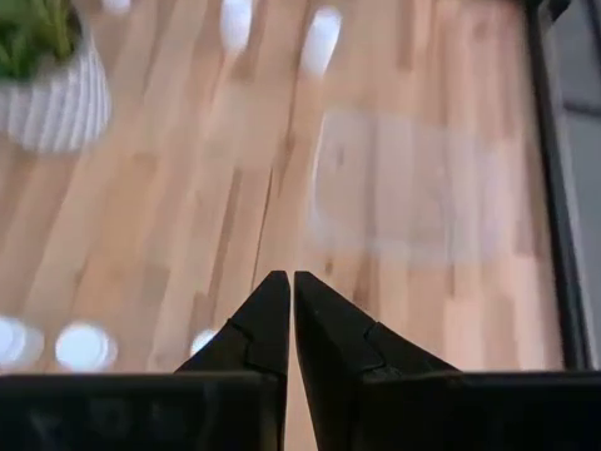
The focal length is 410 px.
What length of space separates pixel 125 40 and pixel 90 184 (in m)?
0.220

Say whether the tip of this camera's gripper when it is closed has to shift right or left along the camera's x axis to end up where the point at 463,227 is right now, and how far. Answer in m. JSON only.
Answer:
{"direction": "right", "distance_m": 0.202}

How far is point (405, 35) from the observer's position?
25.04 inches

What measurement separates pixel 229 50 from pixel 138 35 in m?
0.126

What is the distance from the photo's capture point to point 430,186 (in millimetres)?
540

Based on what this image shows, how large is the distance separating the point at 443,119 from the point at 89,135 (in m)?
0.466

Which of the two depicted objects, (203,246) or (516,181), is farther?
(516,181)

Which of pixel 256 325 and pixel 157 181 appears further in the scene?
pixel 157 181

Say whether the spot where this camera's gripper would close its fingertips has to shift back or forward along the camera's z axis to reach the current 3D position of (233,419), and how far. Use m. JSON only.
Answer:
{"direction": "back", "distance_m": 0.076}

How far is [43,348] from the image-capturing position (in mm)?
370

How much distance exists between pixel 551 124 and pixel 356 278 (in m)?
0.377

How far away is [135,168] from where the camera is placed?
0.461m

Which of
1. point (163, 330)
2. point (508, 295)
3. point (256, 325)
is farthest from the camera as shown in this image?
point (508, 295)

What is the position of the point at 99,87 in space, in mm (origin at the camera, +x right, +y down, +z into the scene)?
(-213, -147, 410)

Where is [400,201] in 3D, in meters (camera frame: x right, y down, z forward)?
(0.123, -0.031, 0.521)

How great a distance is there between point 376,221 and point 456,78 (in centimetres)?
28.2

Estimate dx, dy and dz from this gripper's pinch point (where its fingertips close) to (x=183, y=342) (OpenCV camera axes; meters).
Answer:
(-0.119, 0.101, 0.294)

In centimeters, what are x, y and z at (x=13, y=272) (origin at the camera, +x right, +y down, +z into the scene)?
(-29.5, 4.8, 38.9)

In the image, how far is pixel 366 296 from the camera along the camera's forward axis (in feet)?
1.523

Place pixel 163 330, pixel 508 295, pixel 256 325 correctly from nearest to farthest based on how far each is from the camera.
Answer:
pixel 256 325 < pixel 163 330 < pixel 508 295

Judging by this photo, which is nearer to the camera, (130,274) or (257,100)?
(130,274)

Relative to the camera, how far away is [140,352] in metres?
0.391

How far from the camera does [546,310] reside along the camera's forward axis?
19.79 inches

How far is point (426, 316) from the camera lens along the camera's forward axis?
46.9 centimetres

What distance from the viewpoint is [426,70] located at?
61.6 cm

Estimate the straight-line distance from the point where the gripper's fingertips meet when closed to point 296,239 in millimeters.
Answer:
362

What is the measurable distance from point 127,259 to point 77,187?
4.16 inches
